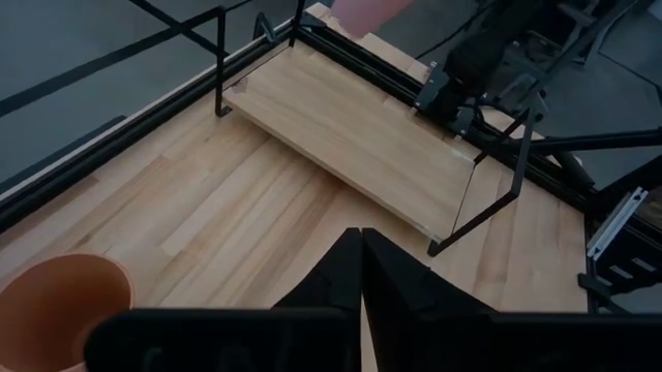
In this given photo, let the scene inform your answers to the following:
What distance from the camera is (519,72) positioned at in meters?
2.573

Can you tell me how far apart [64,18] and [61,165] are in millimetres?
1920

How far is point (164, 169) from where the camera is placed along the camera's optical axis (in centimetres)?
45.7

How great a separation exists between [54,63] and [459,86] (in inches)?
73.23

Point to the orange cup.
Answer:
(62, 309)

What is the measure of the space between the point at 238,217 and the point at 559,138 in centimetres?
60.9

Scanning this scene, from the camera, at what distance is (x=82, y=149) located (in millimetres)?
423

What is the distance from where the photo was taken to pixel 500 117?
79.5cm

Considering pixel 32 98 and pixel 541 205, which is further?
pixel 32 98

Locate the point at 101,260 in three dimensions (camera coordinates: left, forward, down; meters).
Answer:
(0.182, 0.261, 0.056)

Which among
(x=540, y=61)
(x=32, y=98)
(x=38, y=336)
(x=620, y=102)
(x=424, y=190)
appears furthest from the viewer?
(x=620, y=102)

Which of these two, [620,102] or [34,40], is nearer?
[34,40]

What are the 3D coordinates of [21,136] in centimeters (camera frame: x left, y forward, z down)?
(124.8, 132.5, -21.1)

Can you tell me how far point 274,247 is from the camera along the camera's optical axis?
0.444 meters

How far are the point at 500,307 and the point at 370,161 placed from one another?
295 mm

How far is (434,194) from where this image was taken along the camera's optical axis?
0.527 meters

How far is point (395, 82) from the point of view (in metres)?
0.720

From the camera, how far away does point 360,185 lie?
0.493m
